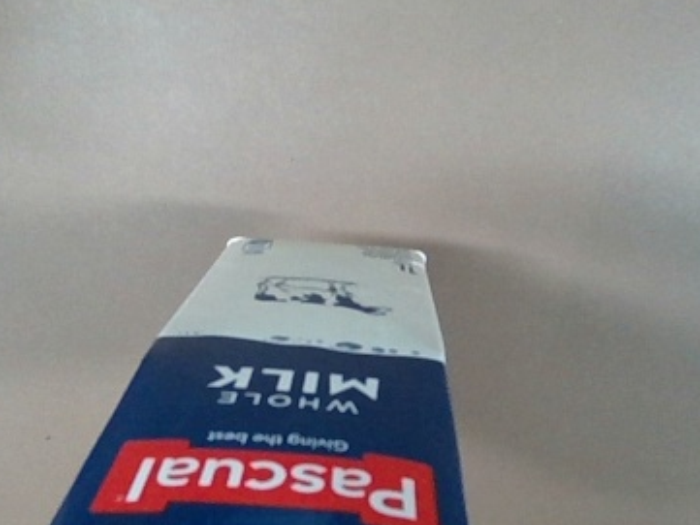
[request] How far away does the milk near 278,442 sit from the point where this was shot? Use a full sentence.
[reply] The depth of the milk near 278,442 is 5.4 inches.
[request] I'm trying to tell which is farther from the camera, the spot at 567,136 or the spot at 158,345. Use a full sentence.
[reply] Between the spot at 567,136 and the spot at 158,345, the one lying at greater depth is the spot at 567,136.
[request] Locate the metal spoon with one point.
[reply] I don't see a metal spoon.
